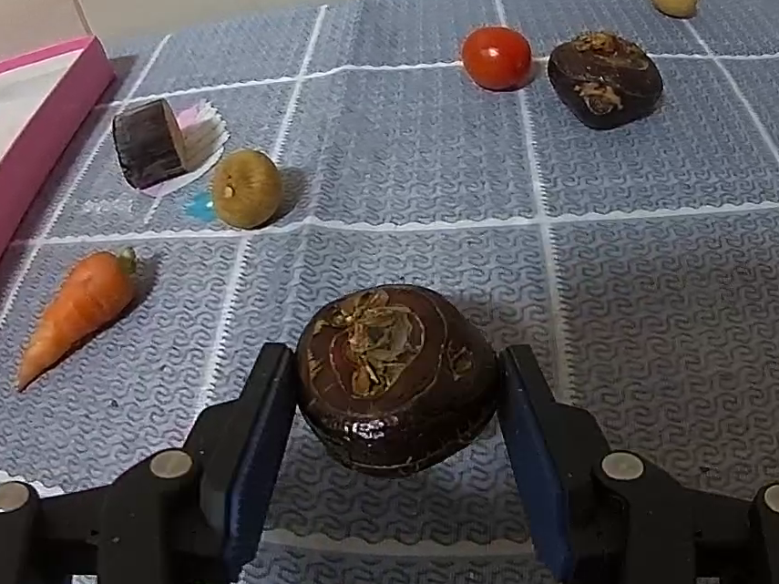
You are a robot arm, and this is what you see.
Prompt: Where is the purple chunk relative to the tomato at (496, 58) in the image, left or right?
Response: left

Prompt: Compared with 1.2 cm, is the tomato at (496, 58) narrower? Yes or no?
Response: No

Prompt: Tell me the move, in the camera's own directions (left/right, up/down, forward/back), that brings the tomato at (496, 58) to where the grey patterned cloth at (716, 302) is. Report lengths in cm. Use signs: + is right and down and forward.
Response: 5.5, 9.1, -7.7

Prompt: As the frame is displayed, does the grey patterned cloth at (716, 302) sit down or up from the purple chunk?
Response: down

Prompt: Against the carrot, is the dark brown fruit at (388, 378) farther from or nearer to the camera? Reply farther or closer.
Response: closer

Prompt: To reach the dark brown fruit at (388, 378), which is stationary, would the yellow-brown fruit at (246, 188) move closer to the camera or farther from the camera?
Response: closer

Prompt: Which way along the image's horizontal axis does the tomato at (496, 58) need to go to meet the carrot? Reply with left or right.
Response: left

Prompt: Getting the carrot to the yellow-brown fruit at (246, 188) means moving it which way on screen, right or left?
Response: right

